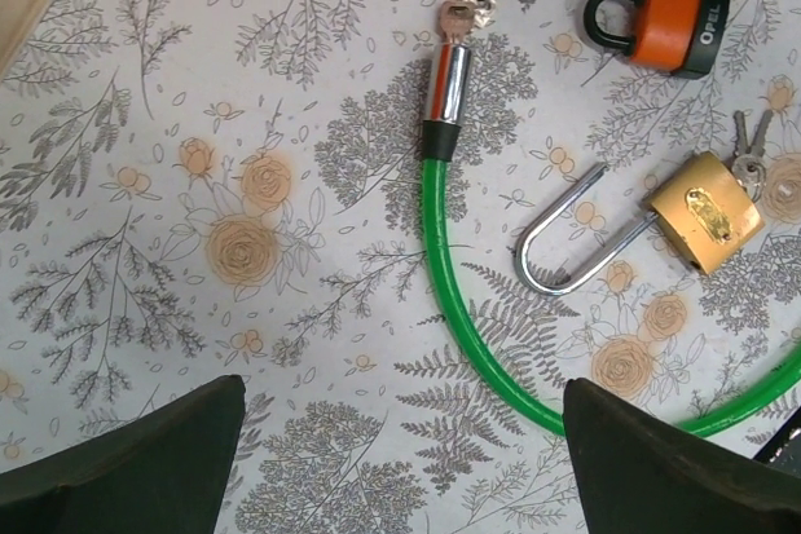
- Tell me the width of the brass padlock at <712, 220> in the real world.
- 0.048 metres
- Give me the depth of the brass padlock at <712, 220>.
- 0.315 metres
